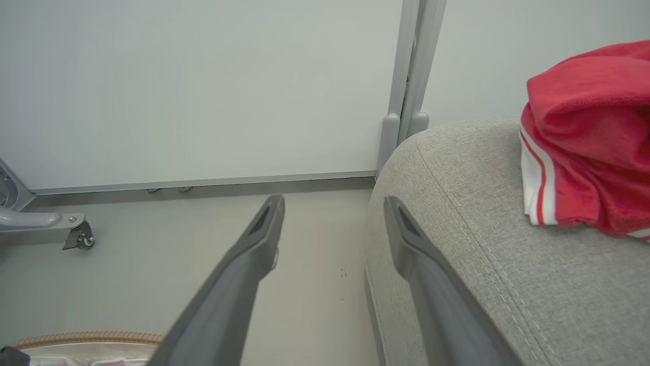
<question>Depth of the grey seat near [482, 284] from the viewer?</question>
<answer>16.6 cm.</answer>
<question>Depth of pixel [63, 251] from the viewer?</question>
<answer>57.0 cm.</answer>
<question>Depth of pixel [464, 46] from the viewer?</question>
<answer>49.4 cm.</answer>
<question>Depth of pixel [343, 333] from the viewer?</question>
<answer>42.9 cm.</answer>
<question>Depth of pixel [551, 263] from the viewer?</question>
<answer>15.1 cm.</answer>
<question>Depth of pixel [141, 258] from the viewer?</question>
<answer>55.2 cm.</answer>
